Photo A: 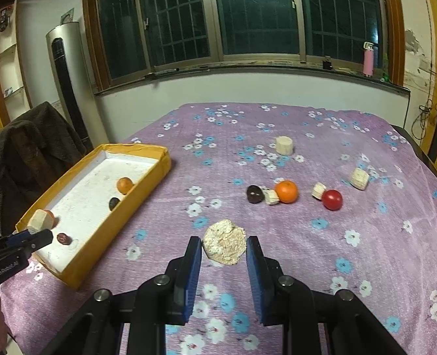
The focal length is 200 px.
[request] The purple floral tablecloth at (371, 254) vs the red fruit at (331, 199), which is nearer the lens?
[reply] the purple floral tablecloth
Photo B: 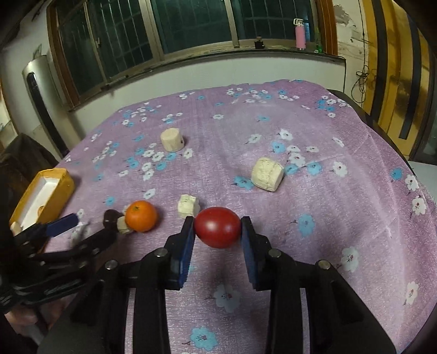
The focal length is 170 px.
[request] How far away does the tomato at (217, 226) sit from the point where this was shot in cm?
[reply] 9.8 centimeters
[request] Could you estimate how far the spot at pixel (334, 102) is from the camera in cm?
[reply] 28.4 centimeters
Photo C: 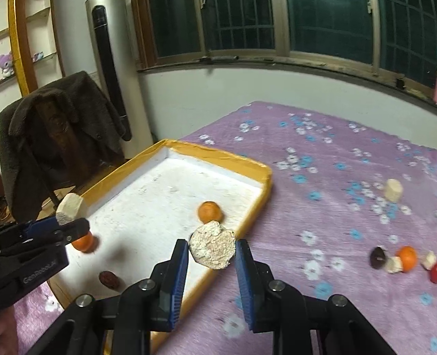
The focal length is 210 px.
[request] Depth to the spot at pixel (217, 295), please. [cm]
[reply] 19.5 centimeters
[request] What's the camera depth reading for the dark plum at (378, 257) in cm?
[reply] 18.5 centimeters
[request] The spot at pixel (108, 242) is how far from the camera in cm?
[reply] 25.0 centimeters
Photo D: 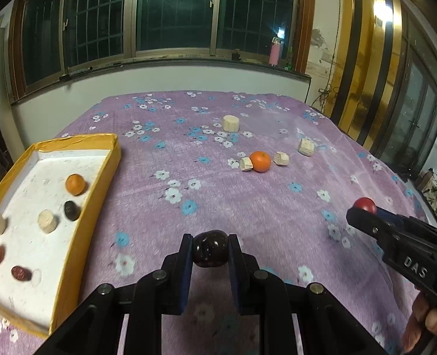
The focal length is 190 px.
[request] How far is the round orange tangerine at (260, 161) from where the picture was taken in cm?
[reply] 27.2 centimeters
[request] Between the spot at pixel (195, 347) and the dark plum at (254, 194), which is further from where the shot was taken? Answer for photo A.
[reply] the dark plum at (254, 194)
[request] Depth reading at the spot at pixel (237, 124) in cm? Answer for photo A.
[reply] 55.1 centimeters
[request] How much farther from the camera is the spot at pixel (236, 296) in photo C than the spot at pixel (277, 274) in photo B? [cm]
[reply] 13.2 centimeters
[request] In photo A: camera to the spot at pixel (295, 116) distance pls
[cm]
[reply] 57.0 centimeters
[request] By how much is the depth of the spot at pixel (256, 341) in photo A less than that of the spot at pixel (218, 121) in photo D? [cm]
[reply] 29.3 centimeters
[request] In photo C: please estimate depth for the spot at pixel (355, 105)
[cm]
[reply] 98.6 centimeters
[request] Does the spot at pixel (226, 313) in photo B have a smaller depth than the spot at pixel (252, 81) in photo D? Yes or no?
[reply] yes
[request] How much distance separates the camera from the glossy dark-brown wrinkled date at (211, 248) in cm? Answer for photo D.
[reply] 10.4 centimeters
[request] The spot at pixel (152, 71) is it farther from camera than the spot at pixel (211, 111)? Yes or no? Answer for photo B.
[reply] yes
